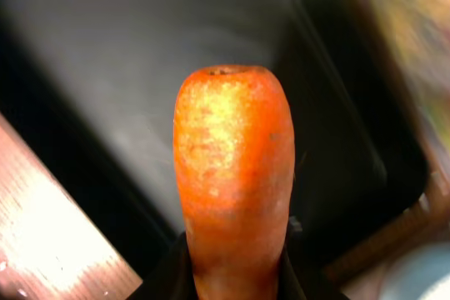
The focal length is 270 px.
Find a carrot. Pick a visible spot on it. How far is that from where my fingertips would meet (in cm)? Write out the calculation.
Where the fingertips would meet: pixel (235, 246), depth ≈ 9.5 cm
Carrot: pixel (232, 126), depth ≈ 6.3 cm
Ahead = object depth - fingertip depth = 6.3 - 9.5 = -3.2 cm
Right of the fingertips ≈ 0.0 cm
Down from the fingertips ≈ -3.9 cm
Straight-line distance = √(ahead² + right² + down²) = √((-3.2)² + 0.0² + (-3.9)²) = 5.0 cm
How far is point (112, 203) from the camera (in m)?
0.191
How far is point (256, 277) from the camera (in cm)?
7.6
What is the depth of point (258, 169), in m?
0.066
